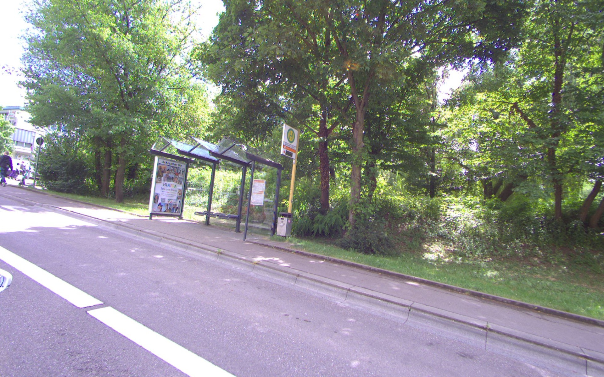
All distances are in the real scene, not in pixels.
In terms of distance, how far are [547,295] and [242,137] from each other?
34028 mm

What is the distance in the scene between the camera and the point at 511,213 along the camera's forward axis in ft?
42.1

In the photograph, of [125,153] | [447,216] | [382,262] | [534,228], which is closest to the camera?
[382,262]

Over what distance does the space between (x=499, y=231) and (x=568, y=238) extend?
6.70 ft

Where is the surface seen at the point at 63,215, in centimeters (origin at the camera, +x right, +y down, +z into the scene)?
(-798, 58, 1031)

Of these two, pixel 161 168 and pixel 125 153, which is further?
pixel 125 153

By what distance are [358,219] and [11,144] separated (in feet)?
199

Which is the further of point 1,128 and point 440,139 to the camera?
point 1,128

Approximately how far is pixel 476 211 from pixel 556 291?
6.35 meters

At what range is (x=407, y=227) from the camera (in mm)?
12394

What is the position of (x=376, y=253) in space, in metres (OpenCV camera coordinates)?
(2.26, 1.69, 9.62)

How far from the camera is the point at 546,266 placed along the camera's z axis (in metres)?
9.19

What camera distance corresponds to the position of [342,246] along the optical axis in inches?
386

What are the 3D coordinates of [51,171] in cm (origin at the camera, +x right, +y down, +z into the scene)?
(-1522, -151, 1878)

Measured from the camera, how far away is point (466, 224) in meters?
12.2

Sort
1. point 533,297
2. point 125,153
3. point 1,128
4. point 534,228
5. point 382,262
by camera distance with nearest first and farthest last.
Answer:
point 533,297 < point 382,262 < point 534,228 < point 125,153 < point 1,128

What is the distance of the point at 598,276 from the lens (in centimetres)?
849

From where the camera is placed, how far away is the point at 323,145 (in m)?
13.5

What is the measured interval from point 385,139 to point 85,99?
1350 centimetres

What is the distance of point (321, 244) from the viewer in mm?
10276

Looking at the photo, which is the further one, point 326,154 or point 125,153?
point 125,153

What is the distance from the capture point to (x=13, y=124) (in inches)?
1892

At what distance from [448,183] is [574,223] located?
11364 millimetres
